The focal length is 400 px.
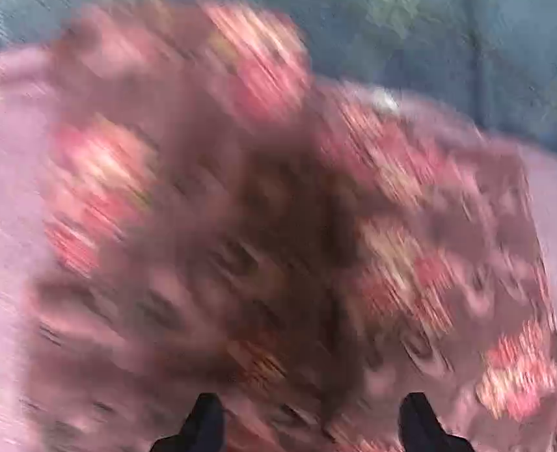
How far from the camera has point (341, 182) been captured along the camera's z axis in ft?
0.72

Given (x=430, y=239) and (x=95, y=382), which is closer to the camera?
(x=95, y=382)

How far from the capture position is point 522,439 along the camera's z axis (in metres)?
0.18

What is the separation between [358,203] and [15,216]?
184 mm

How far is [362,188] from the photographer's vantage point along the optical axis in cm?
22.1

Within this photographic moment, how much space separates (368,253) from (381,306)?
2.9 cm

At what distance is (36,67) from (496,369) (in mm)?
335

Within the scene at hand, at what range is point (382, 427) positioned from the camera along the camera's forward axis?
17.6cm

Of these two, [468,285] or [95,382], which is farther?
[468,285]

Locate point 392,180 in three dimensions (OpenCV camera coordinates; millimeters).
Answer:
(65, -28, 226)

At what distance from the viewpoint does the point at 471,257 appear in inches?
8.63

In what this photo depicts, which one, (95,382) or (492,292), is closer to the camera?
(95,382)

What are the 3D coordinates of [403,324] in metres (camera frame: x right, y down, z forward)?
(0.066, 0.051, 0.198)

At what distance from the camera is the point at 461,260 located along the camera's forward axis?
21.7cm

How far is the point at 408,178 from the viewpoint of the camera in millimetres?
229

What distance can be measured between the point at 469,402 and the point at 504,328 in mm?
52

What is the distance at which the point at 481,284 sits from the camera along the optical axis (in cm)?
21.4

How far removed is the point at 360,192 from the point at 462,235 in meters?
0.07

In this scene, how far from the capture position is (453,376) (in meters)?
0.19

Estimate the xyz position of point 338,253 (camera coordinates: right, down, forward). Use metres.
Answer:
(0.031, 0.014, 0.204)

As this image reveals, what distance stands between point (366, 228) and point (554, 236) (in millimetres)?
160
